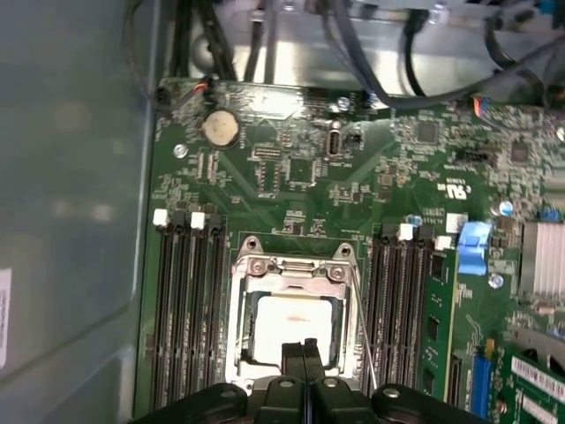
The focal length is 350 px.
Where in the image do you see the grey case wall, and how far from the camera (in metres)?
(71,222), 0.136 metres

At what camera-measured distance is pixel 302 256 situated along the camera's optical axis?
20.6 centimetres

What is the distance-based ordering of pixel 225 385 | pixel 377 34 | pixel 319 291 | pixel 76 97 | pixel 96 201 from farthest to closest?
1. pixel 377 34
2. pixel 319 291
3. pixel 96 201
4. pixel 76 97
5. pixel 225 385

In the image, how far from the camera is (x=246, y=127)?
0.208m

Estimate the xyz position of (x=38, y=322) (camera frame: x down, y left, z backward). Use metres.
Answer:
(0.037, 0.083, -0.119)

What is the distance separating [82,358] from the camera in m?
0.150

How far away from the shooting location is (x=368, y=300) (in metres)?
0.206

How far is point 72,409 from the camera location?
0.148 meters

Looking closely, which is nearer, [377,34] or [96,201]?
[96,201]

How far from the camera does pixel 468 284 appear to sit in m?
0.210

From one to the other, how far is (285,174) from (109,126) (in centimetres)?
9.6

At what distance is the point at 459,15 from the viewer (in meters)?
0.224

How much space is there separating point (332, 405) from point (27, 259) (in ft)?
0.341

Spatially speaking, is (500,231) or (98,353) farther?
(500,231)

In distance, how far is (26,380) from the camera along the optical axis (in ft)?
0.377

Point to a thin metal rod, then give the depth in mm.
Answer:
(368,350), 206 mm

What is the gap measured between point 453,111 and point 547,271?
0.108 metres

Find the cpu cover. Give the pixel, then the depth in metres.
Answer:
[291, 266], 0.202 metres

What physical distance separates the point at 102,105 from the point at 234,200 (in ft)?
0.278

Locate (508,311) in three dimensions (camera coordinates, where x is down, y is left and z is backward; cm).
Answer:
(5.8, -13.7, -20.9)
